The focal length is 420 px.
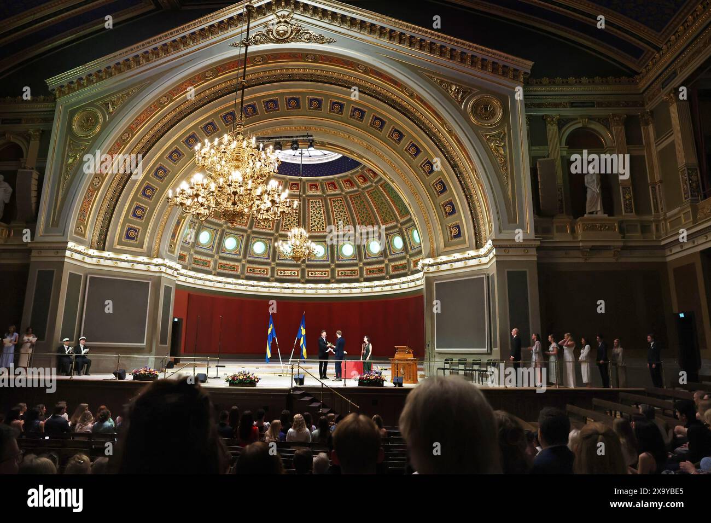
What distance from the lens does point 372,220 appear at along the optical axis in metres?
23.3

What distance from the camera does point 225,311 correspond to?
2222 cm

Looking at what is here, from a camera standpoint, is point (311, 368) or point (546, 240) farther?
point (311, 368)

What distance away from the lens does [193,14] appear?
16094 mm

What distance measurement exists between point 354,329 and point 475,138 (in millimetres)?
12417

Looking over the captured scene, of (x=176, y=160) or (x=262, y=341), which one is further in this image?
(x=262, y=341)

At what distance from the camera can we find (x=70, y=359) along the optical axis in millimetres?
12430

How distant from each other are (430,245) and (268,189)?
7.23 meters

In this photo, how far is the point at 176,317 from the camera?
1994 cm

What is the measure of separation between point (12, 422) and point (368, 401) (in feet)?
25.6

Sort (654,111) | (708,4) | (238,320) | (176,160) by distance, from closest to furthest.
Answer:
1. (708,4)
2. (654,111)
3. (176,160)
4. (238,320)

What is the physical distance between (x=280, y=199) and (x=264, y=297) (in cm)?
1287

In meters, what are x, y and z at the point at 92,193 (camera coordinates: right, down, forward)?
(-9.36, -2.43, 15.13)

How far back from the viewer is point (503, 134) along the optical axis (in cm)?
1425

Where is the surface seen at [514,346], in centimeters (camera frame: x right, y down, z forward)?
(465, 247, 1244)

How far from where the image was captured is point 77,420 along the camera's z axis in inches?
278

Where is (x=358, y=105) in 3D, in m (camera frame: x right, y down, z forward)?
(0.11, -5.95, 16.19)

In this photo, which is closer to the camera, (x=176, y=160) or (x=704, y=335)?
(x=704, y=335)

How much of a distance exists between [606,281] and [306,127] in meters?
12.2

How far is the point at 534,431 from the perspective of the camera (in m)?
4.88

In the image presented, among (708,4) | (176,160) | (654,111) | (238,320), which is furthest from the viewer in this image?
(238,320)

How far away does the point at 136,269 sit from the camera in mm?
16094

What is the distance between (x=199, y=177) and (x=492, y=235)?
8.96 m
